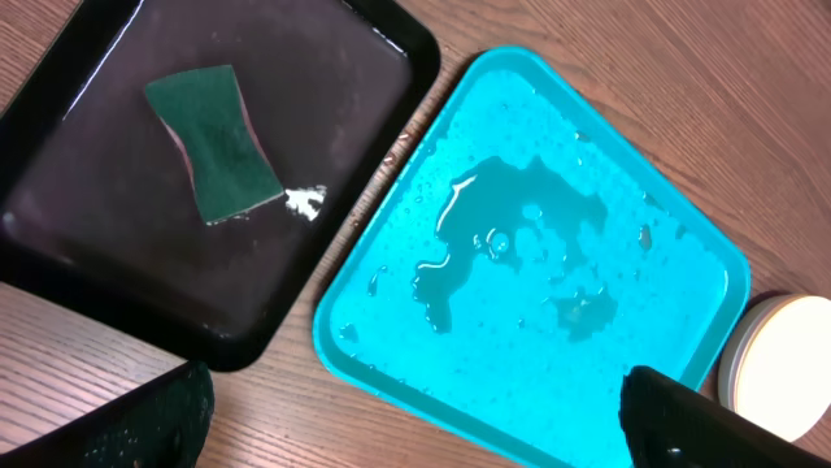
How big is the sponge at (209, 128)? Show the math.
Actual size ≈ 8.9 cm
Edge pixels: (185, 72), (244, 211)
Size in pixels = √((244 − 185)² + (211 − 72)²) = 151 px
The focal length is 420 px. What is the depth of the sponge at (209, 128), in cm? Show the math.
Distance from the camera = focal length × actual size ÷ size in pixels = 420 × 8.9 ÷ 151 = 24.8 cm
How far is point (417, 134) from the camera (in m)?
0.335
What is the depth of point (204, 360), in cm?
27.8
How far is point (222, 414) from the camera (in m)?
0.318
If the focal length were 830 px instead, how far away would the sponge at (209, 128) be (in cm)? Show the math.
Distance from the camera = focal length × actual size ÷ size in pixels = 830 × 8.9 ÷ 151 = 48.9 cm
